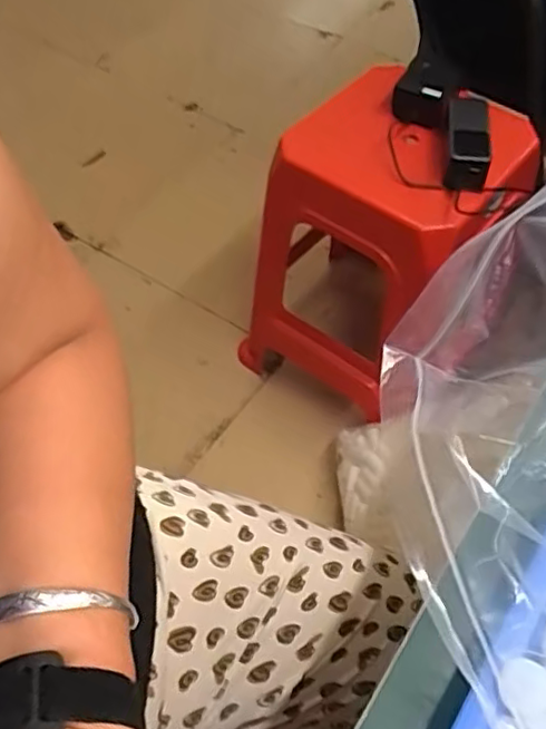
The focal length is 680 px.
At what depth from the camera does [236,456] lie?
126.7 cm

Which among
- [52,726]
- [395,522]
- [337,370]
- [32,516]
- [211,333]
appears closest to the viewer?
[52,726]

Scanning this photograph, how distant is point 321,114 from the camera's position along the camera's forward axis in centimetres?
105.7

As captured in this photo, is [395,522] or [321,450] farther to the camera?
[321,450]

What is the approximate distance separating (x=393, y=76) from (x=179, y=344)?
2.166 feet

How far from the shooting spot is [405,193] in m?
0.923

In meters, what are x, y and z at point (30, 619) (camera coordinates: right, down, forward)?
(-0.093, 0.097, 0.259)

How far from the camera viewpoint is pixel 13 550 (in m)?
0.279

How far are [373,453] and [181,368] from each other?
50.8cm

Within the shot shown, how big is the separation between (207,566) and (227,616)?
0.131ft

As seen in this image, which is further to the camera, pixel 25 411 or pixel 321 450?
pixel 321 450

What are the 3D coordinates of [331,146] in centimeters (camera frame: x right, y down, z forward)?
(8.9, -32.8, 102.6)

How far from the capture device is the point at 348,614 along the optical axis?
1.784 feet

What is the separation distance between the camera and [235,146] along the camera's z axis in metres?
1.841

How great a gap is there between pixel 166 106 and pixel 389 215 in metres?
1.228

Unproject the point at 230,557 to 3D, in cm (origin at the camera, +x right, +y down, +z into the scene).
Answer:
(-3.3, 15.1, 52.3)

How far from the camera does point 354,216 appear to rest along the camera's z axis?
945 mm

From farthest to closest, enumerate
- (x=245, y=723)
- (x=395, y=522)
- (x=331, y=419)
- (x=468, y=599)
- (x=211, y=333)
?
(x=211, y=333) → (x=331, y=419) → (x=395, y=522) → (x=245, y=723) → (x=468, y=599)

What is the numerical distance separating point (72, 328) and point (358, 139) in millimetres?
788

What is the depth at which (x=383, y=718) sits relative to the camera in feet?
0.973

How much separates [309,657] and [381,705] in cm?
23.7

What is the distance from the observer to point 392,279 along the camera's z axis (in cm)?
95.2

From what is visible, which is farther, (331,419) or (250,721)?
(331,419)
